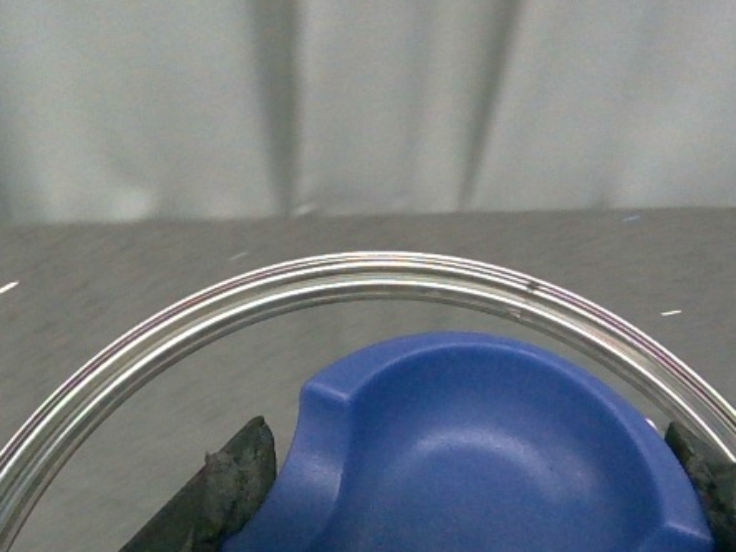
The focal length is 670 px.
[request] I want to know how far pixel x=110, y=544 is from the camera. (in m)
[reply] About 0.287 meters.
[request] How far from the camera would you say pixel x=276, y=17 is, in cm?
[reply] Roughly 39.5 centimeters.
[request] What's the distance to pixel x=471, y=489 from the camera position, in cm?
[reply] Maybe 8.6 centimeters.
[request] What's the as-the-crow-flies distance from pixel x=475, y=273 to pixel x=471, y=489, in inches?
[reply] ~3.2 inches
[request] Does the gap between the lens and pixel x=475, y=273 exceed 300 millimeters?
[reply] no
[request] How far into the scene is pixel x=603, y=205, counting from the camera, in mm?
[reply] Pixel x=603, y=205 sits about 509 millimeters away.
